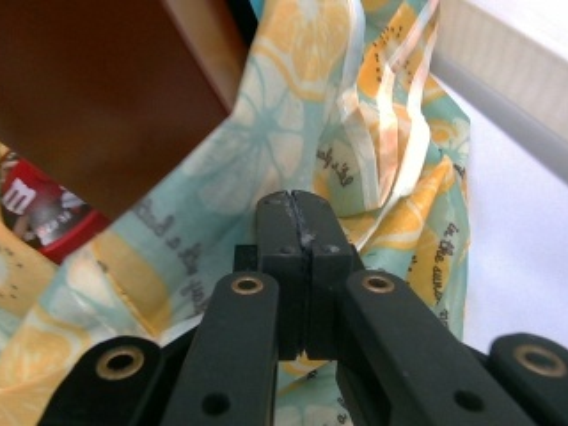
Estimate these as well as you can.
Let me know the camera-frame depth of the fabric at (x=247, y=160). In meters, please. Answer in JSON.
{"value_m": 0.094}
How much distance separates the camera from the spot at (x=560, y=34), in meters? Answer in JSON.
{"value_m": 0.206}
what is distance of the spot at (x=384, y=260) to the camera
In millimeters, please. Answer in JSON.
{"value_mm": 120}
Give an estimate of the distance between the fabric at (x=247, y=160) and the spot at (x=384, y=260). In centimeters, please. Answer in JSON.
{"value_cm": 5.4}
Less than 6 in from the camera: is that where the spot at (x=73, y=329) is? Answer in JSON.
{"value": true}
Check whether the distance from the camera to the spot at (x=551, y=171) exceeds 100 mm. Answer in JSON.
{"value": true}
